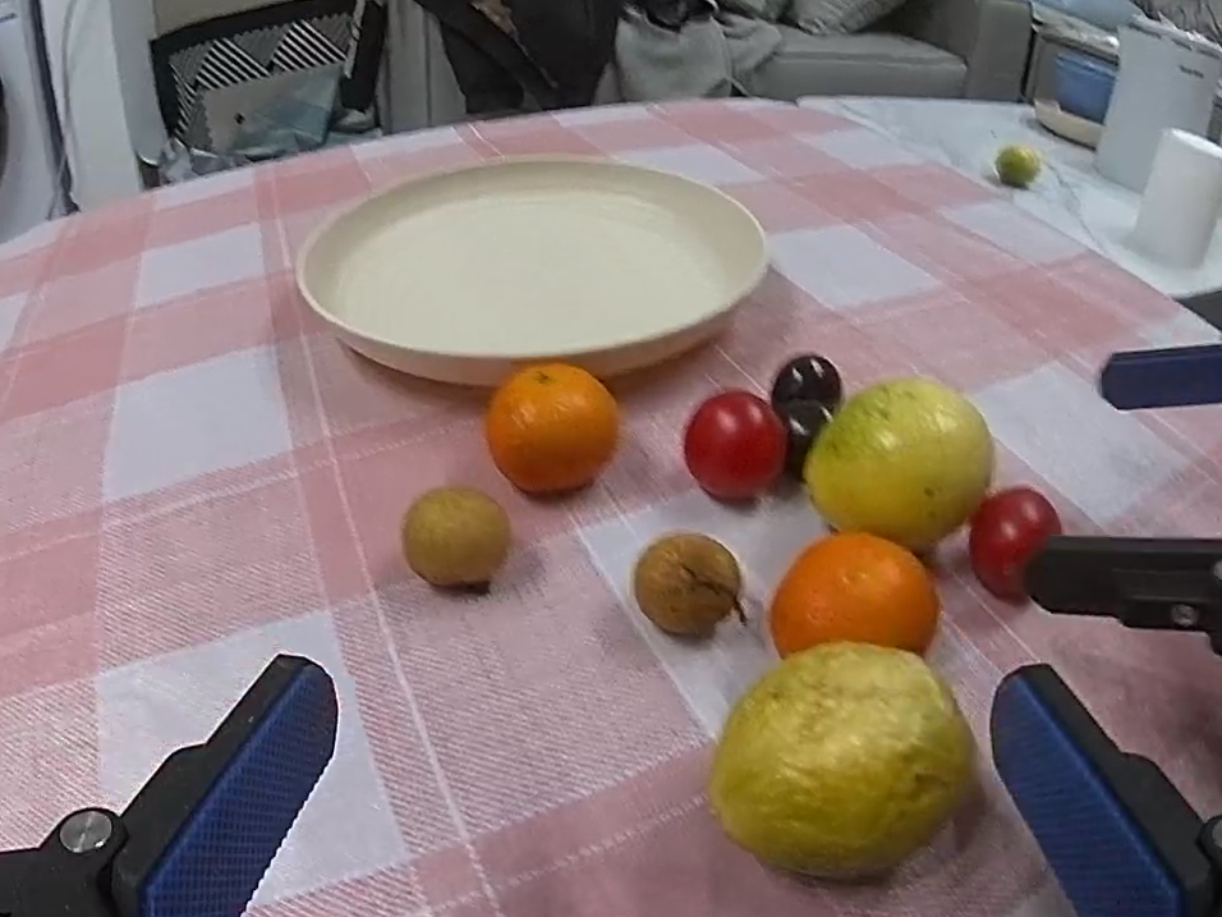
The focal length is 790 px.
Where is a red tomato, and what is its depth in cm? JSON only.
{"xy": [735, 439], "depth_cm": 22.0}
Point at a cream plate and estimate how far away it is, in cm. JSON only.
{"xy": [607, 266], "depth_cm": 33.6}
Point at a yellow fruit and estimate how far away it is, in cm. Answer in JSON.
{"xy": [843, 762], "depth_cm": 12.4}
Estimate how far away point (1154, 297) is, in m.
0.373
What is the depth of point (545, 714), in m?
0.169
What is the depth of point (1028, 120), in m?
1.016
